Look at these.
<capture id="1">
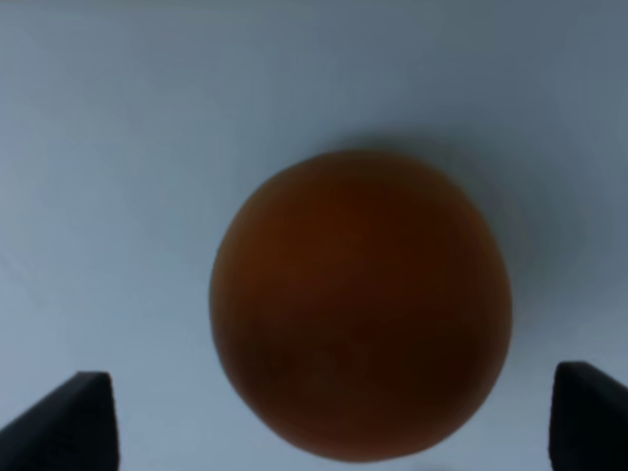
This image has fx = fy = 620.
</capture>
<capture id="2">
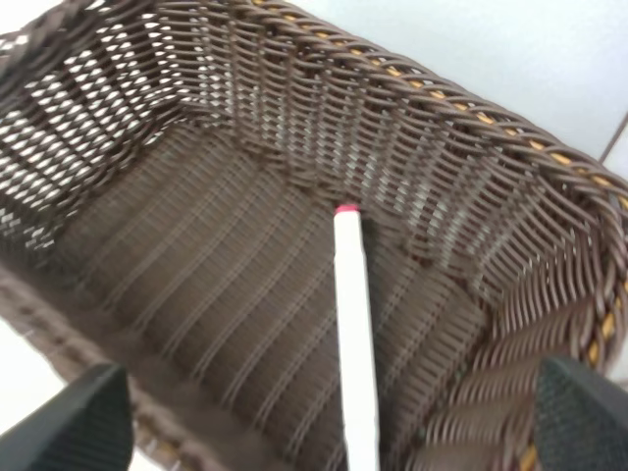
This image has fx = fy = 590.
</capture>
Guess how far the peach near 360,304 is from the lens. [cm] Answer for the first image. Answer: 13.0
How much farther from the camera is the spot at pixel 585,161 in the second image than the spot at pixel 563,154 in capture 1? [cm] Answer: 6.5
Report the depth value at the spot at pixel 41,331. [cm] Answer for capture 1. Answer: 19.4
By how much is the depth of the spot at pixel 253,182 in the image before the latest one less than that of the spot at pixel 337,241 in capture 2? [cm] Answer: 13.8
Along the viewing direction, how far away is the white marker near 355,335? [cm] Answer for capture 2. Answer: 28.9
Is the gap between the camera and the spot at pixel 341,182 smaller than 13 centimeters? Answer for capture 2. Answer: Nope
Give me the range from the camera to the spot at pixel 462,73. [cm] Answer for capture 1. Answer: 16.6
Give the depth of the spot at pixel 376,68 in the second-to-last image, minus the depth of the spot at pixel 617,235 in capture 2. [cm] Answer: -4.8
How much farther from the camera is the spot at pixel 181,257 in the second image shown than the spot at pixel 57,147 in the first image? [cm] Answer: 13.5
